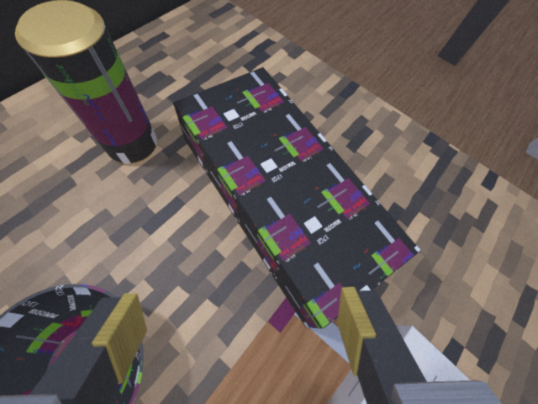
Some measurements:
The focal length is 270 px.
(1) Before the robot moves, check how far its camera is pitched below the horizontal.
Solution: 65°
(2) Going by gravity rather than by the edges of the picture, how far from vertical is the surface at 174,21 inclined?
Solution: 90°
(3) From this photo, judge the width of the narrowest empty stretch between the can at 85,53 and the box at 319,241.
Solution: 1.1 in
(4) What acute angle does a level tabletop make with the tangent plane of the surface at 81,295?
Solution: 63°
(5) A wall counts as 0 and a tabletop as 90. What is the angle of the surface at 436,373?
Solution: 90°
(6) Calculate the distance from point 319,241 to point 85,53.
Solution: 8.1 in
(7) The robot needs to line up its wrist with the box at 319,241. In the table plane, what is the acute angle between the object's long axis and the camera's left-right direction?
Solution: 56°
